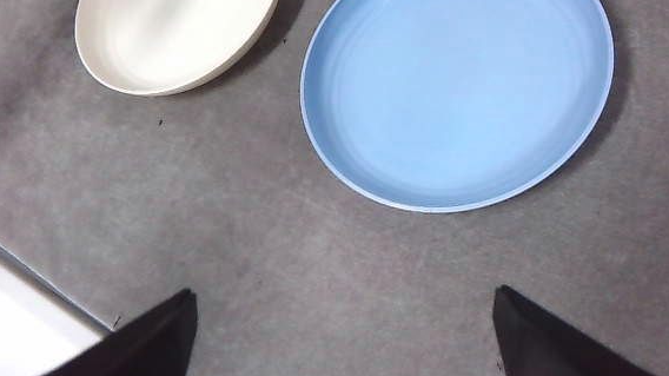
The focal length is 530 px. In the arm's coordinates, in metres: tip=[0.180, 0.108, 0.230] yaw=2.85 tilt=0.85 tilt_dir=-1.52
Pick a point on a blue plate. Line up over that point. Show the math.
Blue plate: at (457, 73)
Going straight down, the gripper lands at: (474, 371)
Offset right in the picture: about 0.007 m, ignoring height (the point only appears left of the landing spot because of the viewpoint)
Offset up in the picture: about 0.191 m
Picture right, in the arm's axes = (cos(yaw), sin(yaw)) = (cos(2.85), sin(2.85)) = (-0.958, 0.287)
Picture up, in the arm's axes = (-sin(yaw), cos(yaw)) = (-0.287, -0.958)
Move = offset right * picture right + offset up * picture up = 0.007 * (-0.958, 0.287) + 0.191 * (-0.287, -0.958) = (-0.062, -0.181) m
New position = tip + move = (0.180, 0.108) + (-0.062, -0.181) = (0.118, -0.073) m
Length of the move = sqrt((-0.062)^2 + (-0.181)^2) = 0.191 m
Lined up to begin with (within 0.02 m)? 0.191 >= 0.02, so no
